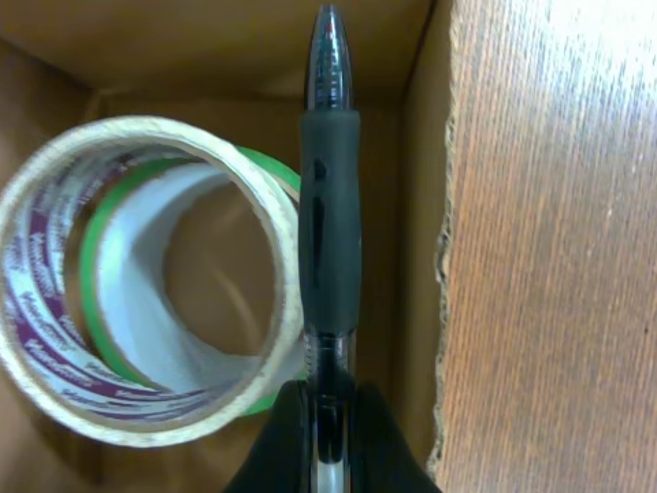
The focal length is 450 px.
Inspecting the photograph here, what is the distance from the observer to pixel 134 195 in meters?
0.152

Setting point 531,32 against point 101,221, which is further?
point 531,32

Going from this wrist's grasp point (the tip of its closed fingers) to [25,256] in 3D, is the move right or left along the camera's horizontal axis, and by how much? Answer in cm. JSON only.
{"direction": "left", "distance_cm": 8.8}

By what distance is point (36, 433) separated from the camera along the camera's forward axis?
17.0 centimetres

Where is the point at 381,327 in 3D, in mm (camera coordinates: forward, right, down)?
(187, 22, 34)

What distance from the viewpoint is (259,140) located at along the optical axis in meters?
0.187

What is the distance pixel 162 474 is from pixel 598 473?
0.620 feet

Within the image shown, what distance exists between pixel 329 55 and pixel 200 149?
57mm

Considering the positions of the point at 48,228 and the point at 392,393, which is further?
the point at 392,393

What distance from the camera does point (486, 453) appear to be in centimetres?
18.9

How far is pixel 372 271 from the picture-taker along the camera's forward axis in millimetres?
186

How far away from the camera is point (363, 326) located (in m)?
0.187

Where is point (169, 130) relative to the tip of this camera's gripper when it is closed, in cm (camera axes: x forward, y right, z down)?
(2.2, -4.3, -6.4)

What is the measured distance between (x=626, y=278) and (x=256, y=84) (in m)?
0.171

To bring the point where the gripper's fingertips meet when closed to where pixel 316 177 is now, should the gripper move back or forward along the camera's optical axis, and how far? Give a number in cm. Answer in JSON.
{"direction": "back", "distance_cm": 1.9}

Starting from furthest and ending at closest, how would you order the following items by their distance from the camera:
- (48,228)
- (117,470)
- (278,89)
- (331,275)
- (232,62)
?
(117,470)
(278,89)
(232,62)
(48,228)
(331,275)

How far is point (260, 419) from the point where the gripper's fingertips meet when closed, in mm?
107

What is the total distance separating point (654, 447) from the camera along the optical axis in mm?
184

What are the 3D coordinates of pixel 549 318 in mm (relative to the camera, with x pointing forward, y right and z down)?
(185, 93, 30)

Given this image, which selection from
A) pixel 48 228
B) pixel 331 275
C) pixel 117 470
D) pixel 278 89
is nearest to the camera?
pixel 331 275

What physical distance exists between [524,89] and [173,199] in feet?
0.488

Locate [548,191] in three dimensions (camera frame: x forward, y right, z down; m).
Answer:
(0.182, 0.091, -0.023)

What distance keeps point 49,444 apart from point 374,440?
0.170 metres

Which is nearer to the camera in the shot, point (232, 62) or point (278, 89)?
point (232, 62)

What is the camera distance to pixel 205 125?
0.621 feet

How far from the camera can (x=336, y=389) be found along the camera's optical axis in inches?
3.25

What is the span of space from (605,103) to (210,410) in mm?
190
